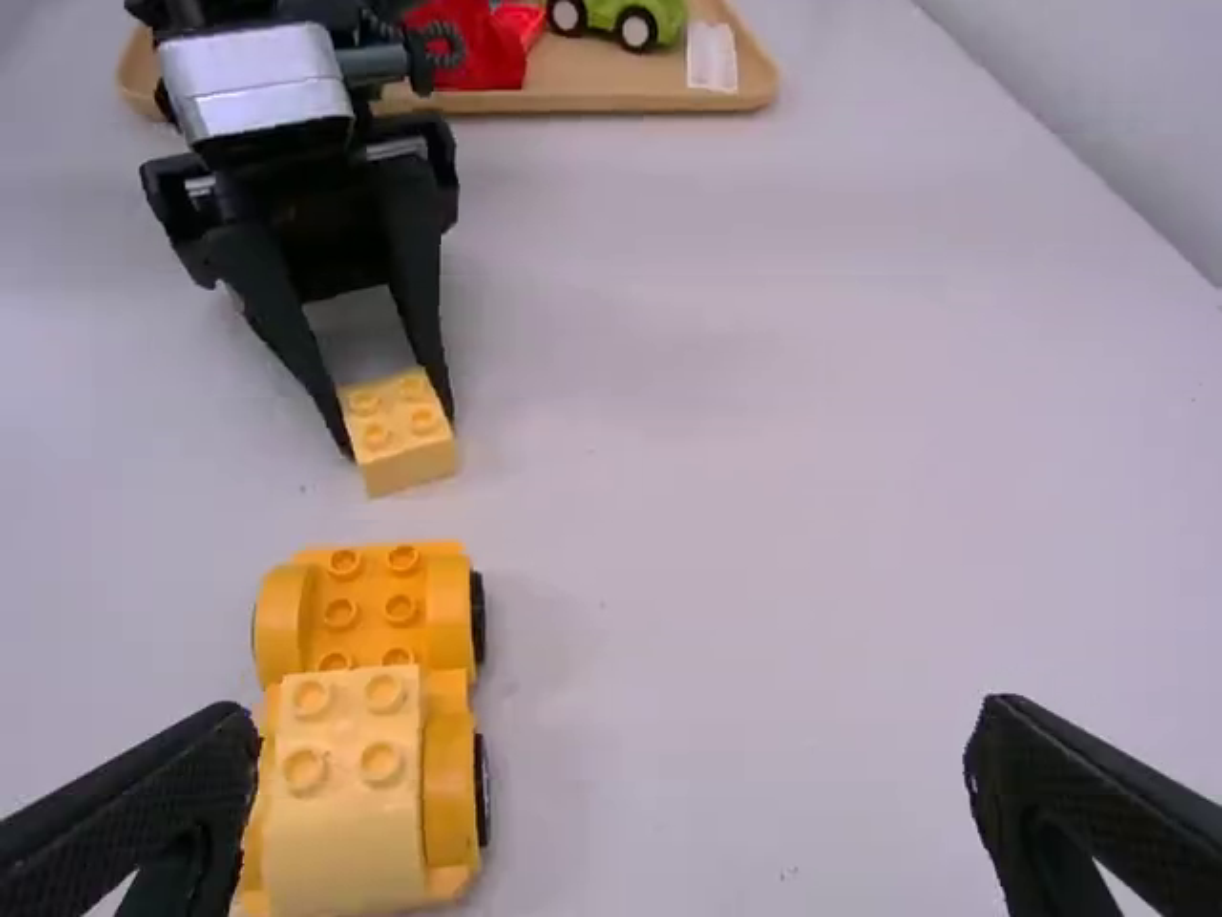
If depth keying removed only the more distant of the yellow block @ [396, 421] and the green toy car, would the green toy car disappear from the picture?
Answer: yes
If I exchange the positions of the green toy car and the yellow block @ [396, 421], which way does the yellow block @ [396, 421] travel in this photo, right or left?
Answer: right
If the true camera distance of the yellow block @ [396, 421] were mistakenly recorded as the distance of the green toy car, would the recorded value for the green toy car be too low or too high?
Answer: too low
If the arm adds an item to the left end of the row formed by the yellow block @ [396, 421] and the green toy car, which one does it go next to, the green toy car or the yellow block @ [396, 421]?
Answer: the yellow block
